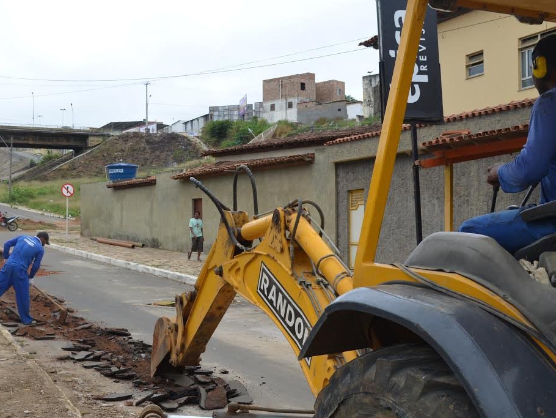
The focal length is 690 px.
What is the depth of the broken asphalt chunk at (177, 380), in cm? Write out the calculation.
Endpoints: (164, 379), (194, 382)
Actual span ≈ 30.4 cm
Span in pixels = √((194 − 164)² + (382 − 379)²) = 30 px
Distance = focal length × actual span / span in pixels = 690 × 30.4 / 30 = 699.2 cm
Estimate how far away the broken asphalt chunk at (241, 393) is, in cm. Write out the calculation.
Endpoints: (228, 399), (253, 399)
Actual span ≈ 25.5 cm
Span in pixels = 253 − 228 = 25 px
Distance = focal length × actual span / span in pixels = 690 × 25.5 / 25 = 703.8 cm
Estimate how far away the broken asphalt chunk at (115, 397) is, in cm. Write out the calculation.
Endpoints: (94, 399), (132, 395)
Actual span ≈ 38.1 cm
Span in pixels = √((132 − 94)² + (399 − 395)²) = 38 px
Distance = focal length × actual span / span in pixels = 690 × 38.1 / 38 = 691.8 cm
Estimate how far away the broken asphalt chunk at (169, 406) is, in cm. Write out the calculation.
Endpoints: (157, 404), (178, 404)
Actual span ≈ 19.7 cm
Span in pixels = 178 − 157 = 21 px
Distance = focal length × actual span / span in pixels = 690 × 19.7 / 21 = 647.3 cm
